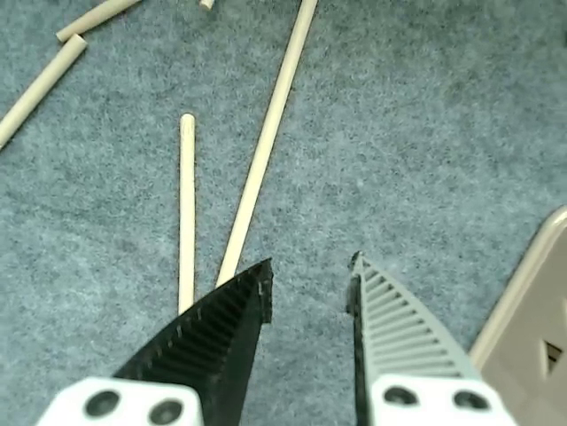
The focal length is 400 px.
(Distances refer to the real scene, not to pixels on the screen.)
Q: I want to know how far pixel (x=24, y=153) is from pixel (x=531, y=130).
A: 19.2cm
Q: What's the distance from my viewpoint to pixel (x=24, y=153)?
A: 15.5cm
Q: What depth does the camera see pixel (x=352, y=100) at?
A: 15.2cm
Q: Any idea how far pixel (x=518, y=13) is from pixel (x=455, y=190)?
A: 7.0cm
